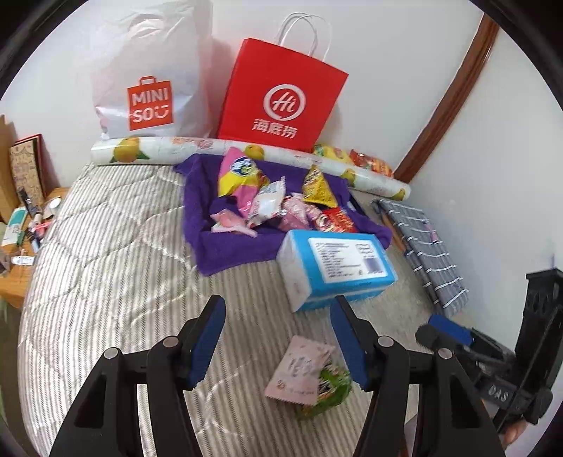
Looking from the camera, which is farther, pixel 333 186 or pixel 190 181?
pixel 333 186

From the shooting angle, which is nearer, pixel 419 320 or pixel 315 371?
pixel 315 371

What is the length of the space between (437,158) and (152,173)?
88.2 cm

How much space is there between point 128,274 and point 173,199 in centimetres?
15.0

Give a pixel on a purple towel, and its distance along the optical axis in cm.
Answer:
[211,246], 24.5 cm

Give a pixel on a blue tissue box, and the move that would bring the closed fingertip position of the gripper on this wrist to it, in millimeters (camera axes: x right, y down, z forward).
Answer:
(338,267), offset (72, -7, 119)

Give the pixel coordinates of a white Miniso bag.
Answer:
(151, 77)

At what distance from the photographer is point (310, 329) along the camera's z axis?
0.25 m

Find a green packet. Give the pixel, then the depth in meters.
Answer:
[331,394], 0.165 meters

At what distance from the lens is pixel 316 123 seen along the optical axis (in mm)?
424

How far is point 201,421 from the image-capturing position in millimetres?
142

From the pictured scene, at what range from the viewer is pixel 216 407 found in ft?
0.52

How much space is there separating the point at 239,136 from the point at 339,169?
9.51 inches

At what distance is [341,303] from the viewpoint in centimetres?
10.5

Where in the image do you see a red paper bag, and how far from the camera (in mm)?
[282, 95], 356 mm

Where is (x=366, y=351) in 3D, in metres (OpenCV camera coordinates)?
(0.033, 0.040, 0.069)

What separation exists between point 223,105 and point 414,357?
0.47 meters

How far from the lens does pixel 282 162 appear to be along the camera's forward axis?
1.392 feet

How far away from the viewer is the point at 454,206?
1.806 ft

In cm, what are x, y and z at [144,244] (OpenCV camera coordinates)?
(-17.5, 0.1, 24.6)

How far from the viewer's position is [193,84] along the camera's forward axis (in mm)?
278

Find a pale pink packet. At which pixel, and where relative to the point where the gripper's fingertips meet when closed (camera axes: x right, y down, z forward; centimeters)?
(299, 373), offset (2.4, 10.5, 7.3)

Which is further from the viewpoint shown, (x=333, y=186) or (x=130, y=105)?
(x=333, y=186)
